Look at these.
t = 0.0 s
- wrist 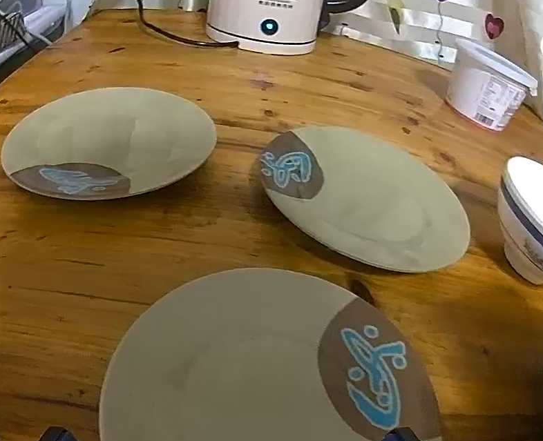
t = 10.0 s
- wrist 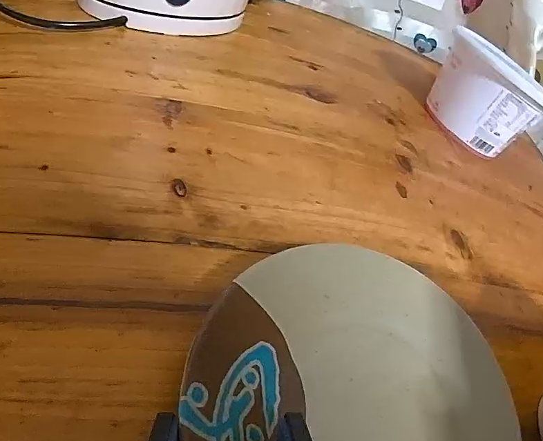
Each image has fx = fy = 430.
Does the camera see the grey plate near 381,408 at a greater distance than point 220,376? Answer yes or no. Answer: yes
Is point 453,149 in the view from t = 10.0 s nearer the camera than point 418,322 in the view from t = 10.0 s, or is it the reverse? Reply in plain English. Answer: point 418,322 in the view from t = 10.0 s
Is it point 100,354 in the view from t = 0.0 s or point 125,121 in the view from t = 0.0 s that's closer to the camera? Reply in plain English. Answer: Pretty sure it's point 100,354 in the view from t = 0.0 s.
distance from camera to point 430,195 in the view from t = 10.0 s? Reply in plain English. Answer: Maybe 28 cm.
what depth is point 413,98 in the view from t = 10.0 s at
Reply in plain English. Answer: About 39 cm.
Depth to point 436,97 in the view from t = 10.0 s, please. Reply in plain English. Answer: Approximately 37 cm.
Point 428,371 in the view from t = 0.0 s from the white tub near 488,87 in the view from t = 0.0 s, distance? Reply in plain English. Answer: 40 cm
